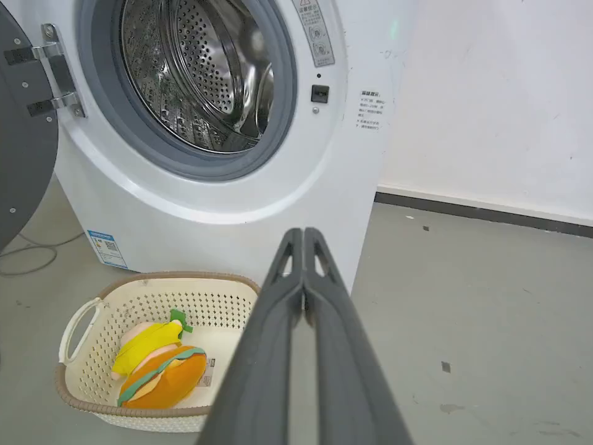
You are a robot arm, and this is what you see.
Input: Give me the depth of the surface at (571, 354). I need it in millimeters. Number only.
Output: 628
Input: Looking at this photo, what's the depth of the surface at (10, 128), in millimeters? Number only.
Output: 417
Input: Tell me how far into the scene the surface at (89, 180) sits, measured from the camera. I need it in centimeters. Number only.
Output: 57.9
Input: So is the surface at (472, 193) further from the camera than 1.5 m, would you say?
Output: No.
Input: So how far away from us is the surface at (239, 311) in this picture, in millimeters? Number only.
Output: 609
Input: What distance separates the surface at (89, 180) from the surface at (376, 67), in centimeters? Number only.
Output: 55.1
